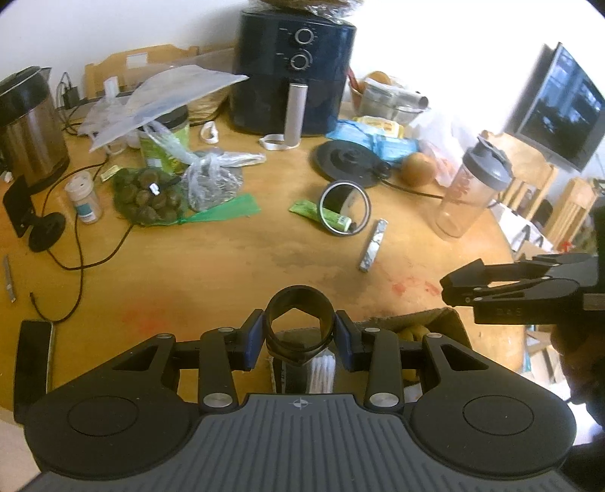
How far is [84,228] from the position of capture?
37.3 centimetres

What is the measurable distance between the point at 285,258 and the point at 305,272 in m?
0.035

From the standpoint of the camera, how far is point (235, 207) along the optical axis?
44.6cm

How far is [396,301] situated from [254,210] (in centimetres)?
26.2

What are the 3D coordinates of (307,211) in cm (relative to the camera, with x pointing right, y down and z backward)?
(1.3, -6.7, -45.0)

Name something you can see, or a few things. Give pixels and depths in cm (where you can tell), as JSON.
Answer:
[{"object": "round wooden table", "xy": [212, 265], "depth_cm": 37.8}, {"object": "black ring-shaped roll", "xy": [300, 314]}, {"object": "open cardboard box", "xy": [449, 322], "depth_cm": 31.1}]

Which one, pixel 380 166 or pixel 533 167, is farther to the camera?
pixel 533 167

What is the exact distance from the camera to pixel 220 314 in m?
0.339

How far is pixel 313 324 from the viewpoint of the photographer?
350mm

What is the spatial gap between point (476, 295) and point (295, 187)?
1.230 feet

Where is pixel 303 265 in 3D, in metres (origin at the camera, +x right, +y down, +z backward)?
(0.005, 0.017, -0.404)

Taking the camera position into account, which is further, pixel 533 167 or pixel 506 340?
pixel 533 167

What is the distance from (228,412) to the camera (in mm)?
57

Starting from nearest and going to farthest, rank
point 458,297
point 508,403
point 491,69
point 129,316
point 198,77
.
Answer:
point 508,403
point 458,297
point 129,316
point 198,77
point 491,69

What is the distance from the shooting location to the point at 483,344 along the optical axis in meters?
0.367

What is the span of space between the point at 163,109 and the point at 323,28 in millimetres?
319

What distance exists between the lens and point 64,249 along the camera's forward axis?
0.343 meters

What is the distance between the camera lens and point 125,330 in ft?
0.980
